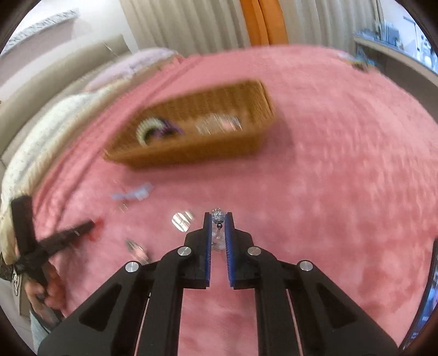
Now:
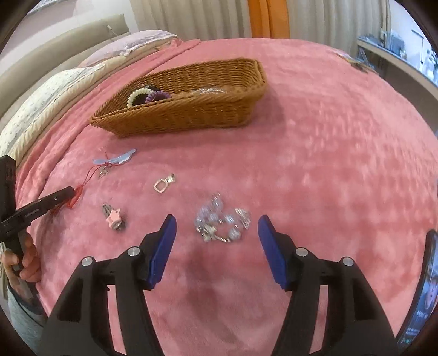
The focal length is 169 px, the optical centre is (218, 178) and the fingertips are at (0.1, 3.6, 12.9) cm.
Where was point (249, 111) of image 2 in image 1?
[259, 141]
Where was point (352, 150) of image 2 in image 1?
[360, 169]
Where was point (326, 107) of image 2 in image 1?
[333, 124]
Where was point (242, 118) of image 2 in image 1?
[253, 148]
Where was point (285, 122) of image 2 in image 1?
[295, 147]
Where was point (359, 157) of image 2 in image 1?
[367, 175]
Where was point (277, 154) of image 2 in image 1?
[289, 184]
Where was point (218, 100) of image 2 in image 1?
[230, 137]
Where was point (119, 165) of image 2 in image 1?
[138, 201]
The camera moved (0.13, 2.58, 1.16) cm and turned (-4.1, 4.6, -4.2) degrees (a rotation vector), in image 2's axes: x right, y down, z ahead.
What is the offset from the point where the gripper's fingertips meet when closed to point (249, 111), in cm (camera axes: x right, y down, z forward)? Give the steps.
Match in image 1: (259, 141)
Lens distortion: too large to triangulate
Depth by eye: about 19.3 cm
Right of the camera: about 3.7 cm
Down from the camera: about -8.1 cm
From the fingertips = (right, down, depth) - fingertips = (3.7, -8.1, 19.3) - (0.1, 3.6, 12.9) = (3.6, -11.7, 6.4) cm
Is that point where the fingertips would close? no
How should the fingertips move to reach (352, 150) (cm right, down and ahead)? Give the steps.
Match in image 1: (360, 169)
Lens distortion: too large to triangulate
Depth by eye: about 16.6 cm
Right of the camera: about 17.4 cm
Down from the camera: about -3.6 cm
From the fingertips = (right, down, depth) - fingertips = (17.4, -3.6, 16.6) - (0.1, 3.6, 12.9) = (17.3, -7.2, 3.7) cm
Is that point where the fingertips would close? no
